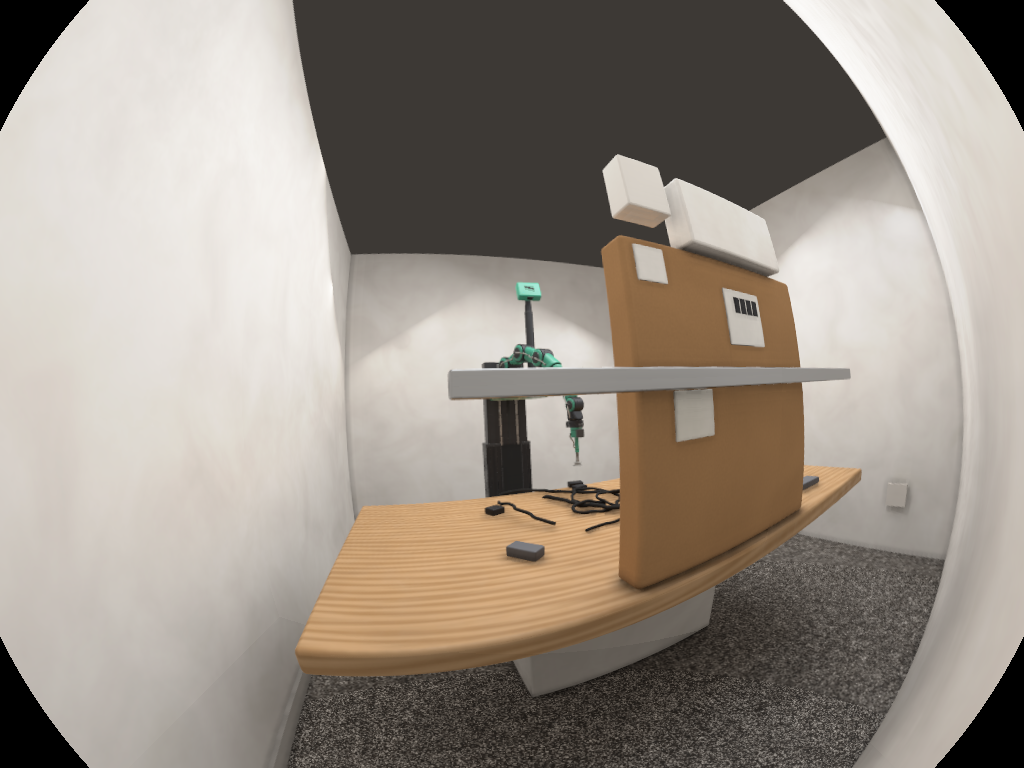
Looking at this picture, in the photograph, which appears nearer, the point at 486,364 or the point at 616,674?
the point at 616,674

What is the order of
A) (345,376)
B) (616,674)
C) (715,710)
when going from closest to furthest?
(715,710) < (616,674) < (345,376)

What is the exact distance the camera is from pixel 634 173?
61.8 cm

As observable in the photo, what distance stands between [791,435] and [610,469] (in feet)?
9.006

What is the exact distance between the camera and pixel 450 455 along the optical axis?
9.680 feet

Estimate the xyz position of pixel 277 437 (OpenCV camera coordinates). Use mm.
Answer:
(-979, 223, 1195)

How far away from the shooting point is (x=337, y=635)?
42.8 centimetres

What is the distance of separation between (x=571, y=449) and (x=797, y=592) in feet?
7.831

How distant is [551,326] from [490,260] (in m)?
0.886

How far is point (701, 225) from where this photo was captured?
0.649m

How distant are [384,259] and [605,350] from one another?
2380 mm

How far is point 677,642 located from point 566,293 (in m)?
3.115

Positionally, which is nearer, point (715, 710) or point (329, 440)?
point (715, 710)

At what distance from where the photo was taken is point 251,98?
594mm

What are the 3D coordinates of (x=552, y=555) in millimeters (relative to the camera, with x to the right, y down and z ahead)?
(104, 440, 805)

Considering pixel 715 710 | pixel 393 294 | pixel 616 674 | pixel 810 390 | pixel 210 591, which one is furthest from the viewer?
pixel 393 294

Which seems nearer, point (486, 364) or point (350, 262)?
point (486, 364)

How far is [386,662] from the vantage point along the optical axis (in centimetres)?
39.8

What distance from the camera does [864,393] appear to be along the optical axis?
1.371 meters

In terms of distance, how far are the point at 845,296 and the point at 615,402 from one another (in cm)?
243.1

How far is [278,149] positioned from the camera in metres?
0.921

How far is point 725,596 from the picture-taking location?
4.468ft

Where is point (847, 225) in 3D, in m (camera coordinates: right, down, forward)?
(2.233, -1.055, 1.327)
